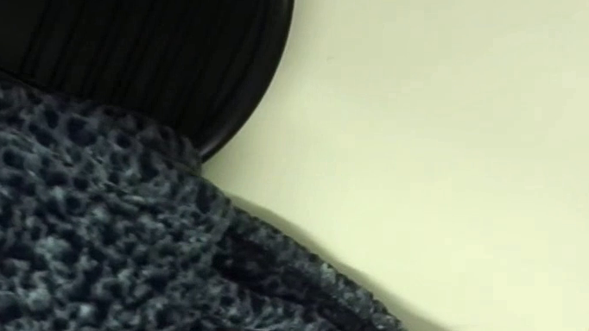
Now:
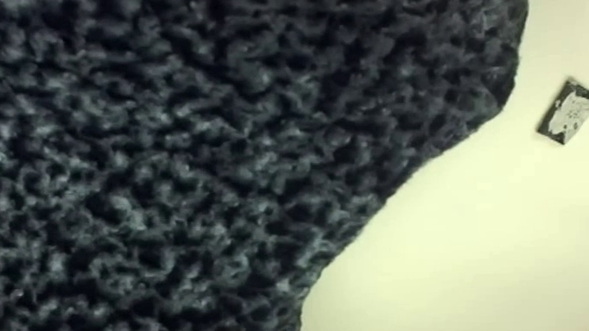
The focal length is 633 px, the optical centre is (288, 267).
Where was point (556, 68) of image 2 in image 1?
out of view
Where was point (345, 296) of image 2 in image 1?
out of view
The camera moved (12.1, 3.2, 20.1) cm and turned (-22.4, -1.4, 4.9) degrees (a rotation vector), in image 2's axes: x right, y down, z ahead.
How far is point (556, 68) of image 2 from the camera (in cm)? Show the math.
Same point in image 1: out of view, so can't triangulate
Estimated depth ≈ 27.3 cm
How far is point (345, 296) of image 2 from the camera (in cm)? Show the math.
Same point in image 1: out of view, so can't triangulate
Estimated depth ≈ 32.4 cm
